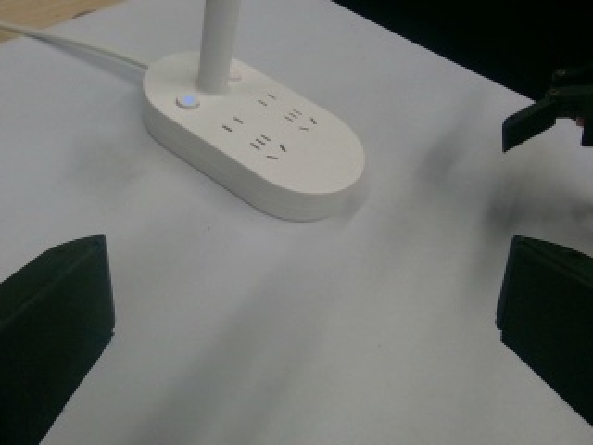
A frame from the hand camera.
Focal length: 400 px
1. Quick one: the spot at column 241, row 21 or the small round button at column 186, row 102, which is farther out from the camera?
The spot at column 241, row 21.
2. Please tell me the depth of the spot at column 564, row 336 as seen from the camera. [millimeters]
76 millimeters.
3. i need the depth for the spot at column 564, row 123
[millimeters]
468 millimeters.
